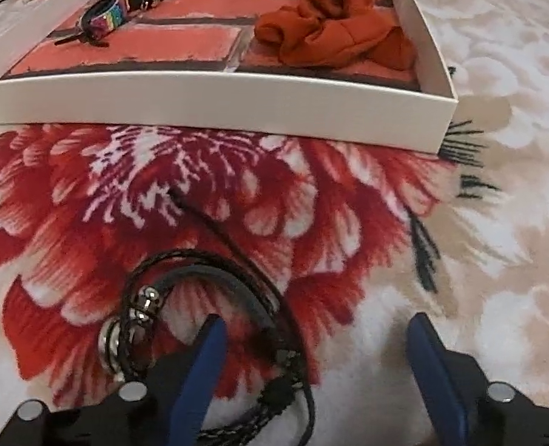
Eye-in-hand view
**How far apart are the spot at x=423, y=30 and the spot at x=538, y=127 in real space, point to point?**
0.099 m

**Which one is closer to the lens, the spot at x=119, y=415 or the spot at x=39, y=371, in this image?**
The spot at x=119, y=415

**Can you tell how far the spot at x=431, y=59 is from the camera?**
0.188 m

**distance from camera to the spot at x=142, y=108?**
0.175 m

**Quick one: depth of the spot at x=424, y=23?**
0.205 m

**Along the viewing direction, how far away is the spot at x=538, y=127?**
0.186 m

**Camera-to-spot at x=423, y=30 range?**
0.208 m

